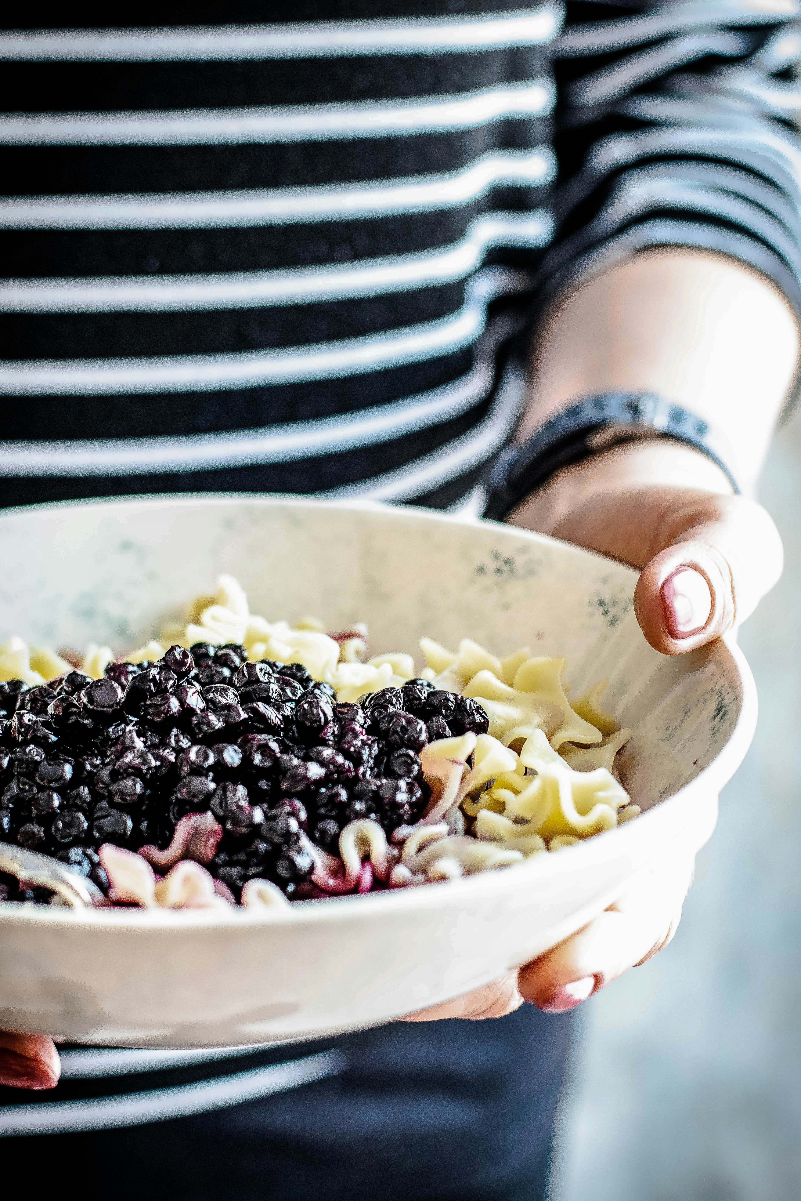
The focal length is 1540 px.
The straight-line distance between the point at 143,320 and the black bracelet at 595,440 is 12 centimetres.
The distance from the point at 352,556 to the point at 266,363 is 6 centimetres.
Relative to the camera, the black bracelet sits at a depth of 42 centimetres.
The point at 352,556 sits 41 centimetres from the camera.
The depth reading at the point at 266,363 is 42 centimetres.
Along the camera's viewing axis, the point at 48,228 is 39 centimetres out.
